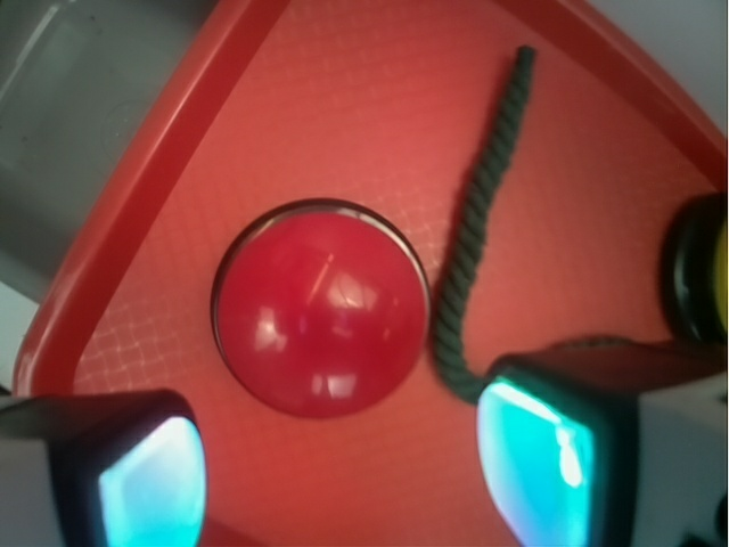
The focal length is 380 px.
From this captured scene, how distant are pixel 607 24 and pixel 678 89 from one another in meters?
0.049

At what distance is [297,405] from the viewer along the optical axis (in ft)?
0.449

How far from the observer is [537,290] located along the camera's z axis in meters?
0.168

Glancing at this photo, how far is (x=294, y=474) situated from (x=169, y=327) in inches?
3.25

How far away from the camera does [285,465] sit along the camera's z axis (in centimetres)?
16.0

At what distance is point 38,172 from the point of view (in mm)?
151

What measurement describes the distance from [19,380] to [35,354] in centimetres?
1.2

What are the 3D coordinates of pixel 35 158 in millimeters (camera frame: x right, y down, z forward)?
(-134, -52, 150)

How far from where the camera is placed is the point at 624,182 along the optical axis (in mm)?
172

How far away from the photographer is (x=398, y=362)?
14.1cm

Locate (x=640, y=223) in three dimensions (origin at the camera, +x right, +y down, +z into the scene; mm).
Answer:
(143, -27, 173)

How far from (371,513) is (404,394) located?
5.6cm

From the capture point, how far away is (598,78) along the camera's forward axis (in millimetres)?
169

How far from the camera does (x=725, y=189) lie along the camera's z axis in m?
0.178

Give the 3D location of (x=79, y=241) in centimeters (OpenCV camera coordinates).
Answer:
(-9.7, -1.4, 13.1)

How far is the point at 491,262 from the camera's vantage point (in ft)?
0.544

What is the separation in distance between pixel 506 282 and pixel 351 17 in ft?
0.441

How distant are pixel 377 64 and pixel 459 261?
0.300 ft
